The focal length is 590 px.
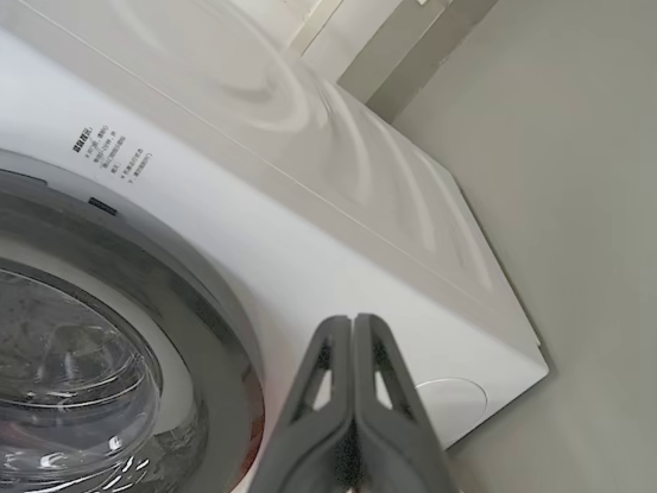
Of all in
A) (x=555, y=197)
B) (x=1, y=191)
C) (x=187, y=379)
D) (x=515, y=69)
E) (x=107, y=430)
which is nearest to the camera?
(x=1, y=191)

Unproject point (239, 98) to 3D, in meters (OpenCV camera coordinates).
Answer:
(-0.080, -0.133, 0.537)

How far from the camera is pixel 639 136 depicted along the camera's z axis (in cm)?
66.6

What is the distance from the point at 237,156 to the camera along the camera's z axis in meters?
0.443

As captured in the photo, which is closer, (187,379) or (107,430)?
(187,379)

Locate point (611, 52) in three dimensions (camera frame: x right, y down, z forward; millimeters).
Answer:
(374, -256, 784)

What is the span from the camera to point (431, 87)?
1202 millimetres

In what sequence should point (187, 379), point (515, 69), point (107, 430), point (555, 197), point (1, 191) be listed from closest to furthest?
1. point (1, 191)
2. point (187, 379)
3. point (107, 430)
4. point (555, 197)
5. point (515, 69)

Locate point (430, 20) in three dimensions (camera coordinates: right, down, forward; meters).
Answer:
(0.198, -0.437, 1.162)

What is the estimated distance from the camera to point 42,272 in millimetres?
413

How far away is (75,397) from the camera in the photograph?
586 mm

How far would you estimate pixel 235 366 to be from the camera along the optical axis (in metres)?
0.454

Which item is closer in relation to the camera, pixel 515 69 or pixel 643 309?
pixel 643 309

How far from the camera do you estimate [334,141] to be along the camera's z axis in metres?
0.630

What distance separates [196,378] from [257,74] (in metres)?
0.330

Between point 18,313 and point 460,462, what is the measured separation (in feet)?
1.555

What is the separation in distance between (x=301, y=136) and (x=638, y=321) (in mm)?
369

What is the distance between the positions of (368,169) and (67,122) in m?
0.331

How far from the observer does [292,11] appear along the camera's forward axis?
129.5cm

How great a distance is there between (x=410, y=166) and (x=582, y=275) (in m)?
0.266

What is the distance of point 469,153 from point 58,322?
671 millimetres

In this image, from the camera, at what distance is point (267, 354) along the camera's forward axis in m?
0.514

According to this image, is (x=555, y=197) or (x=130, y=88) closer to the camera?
(x=130, y=88)
